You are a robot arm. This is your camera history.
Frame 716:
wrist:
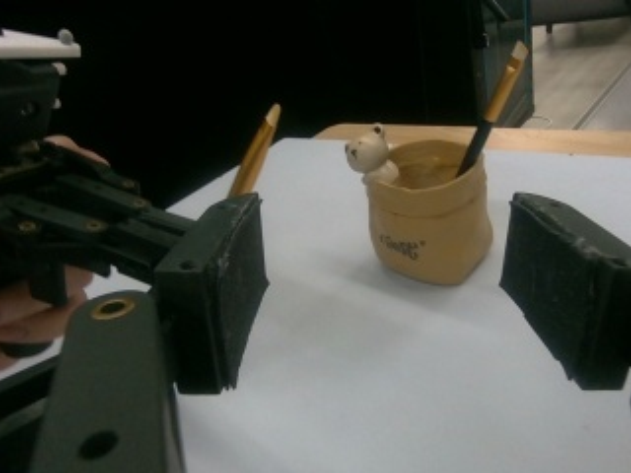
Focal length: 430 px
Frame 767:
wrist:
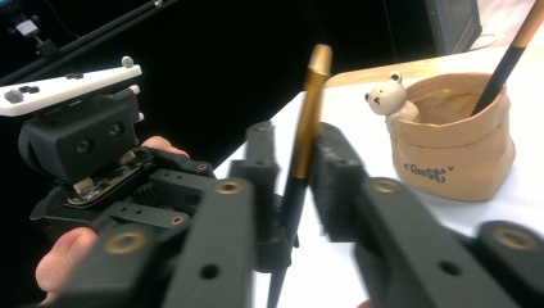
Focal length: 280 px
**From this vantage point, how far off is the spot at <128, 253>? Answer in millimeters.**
57

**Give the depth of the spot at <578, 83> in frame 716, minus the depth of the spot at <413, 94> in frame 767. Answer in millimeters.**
2074

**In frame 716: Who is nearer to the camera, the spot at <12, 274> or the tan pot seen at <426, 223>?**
spot at <12, 274>

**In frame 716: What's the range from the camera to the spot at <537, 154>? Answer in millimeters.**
390

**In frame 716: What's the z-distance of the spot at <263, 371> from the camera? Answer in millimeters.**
270

